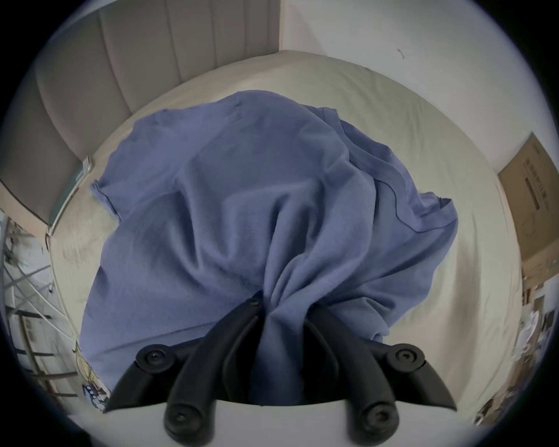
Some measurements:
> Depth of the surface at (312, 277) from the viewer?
Maybe 0.089 m.
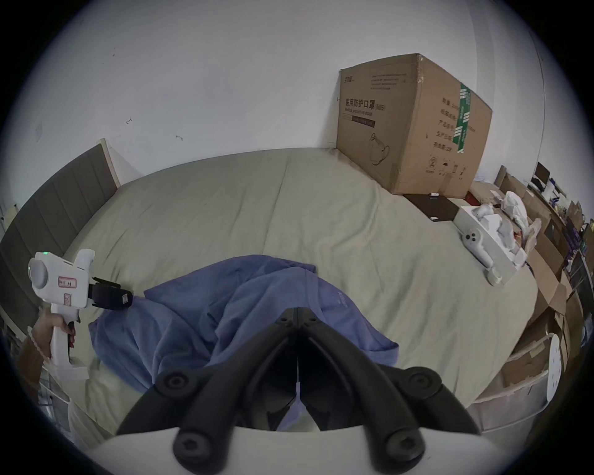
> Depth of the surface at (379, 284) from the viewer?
Maybe 0.280 m.
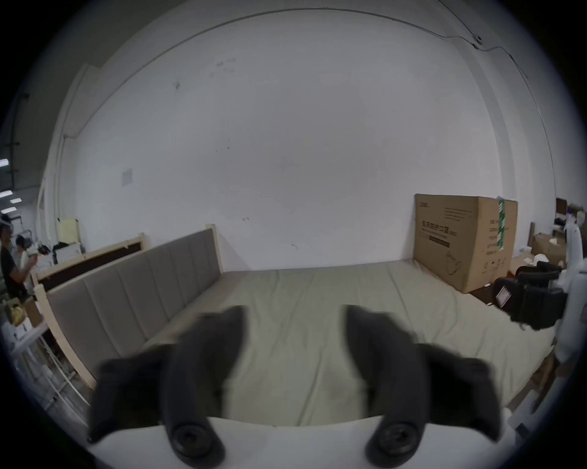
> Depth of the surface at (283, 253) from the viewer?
Maybe 1.229 m.
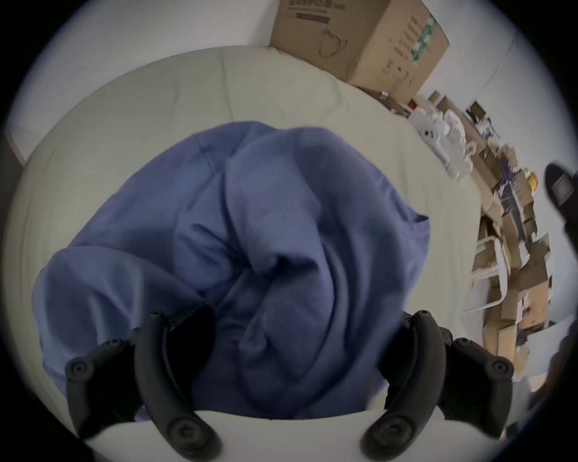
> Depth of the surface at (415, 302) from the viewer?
Maybe 0.147 m.
